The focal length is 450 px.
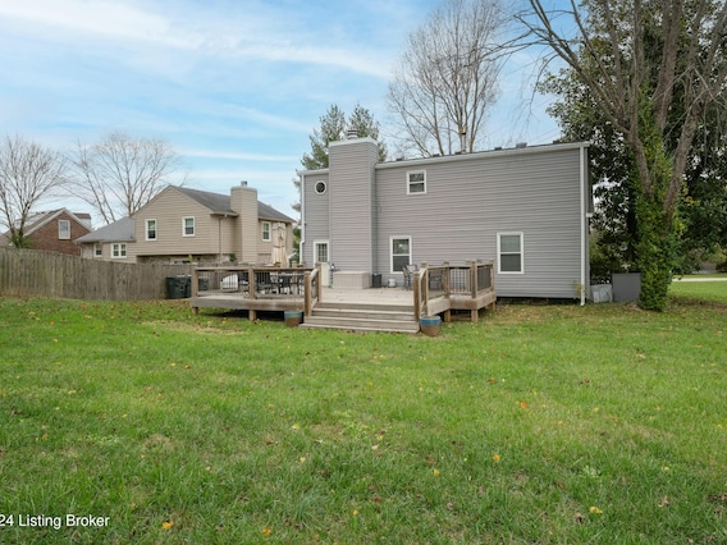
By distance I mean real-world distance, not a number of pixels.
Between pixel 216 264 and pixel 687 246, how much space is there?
17.1 metres

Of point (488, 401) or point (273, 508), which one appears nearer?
point (273, 508)

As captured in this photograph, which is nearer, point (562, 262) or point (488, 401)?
point (488, 401)

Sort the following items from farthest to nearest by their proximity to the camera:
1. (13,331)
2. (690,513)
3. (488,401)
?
(13,331), (488,401), (690,513)

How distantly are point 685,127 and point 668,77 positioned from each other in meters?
1.41

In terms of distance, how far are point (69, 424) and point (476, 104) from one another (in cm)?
2162

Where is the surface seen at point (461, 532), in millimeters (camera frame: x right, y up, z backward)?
(520, -1380, -2365)

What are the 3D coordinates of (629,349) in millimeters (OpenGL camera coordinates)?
(4259, -1241, -7066)

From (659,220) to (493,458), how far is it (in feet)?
36.5

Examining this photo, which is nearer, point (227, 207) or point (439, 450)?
point (439, 450)

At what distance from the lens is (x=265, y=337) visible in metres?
8.45

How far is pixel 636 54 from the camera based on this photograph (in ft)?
37.2

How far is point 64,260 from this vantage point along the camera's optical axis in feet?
46.9

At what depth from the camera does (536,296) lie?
1360 centimetres

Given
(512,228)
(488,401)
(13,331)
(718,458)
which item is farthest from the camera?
(512,228)

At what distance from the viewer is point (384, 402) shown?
175 inches

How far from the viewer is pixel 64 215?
3532cm

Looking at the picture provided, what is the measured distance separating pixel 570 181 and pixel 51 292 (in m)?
15.9

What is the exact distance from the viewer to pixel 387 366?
19.8 feet

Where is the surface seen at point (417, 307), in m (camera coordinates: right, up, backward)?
(1.11, -0.71, -9.06)

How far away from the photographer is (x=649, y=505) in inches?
101

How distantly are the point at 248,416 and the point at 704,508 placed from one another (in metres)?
3.35

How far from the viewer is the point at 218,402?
14.5ft
